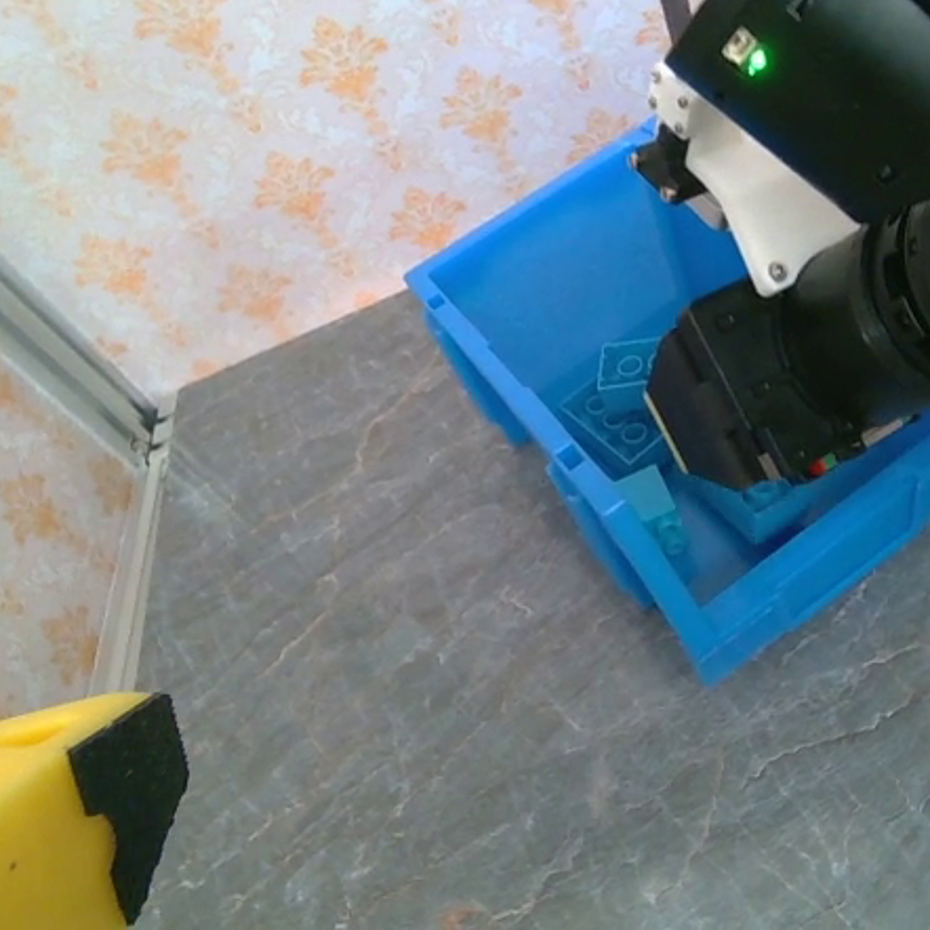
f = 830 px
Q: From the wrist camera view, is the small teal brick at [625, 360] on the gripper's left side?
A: no
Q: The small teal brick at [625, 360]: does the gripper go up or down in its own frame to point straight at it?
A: down
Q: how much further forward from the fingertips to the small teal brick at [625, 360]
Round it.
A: 33 cm
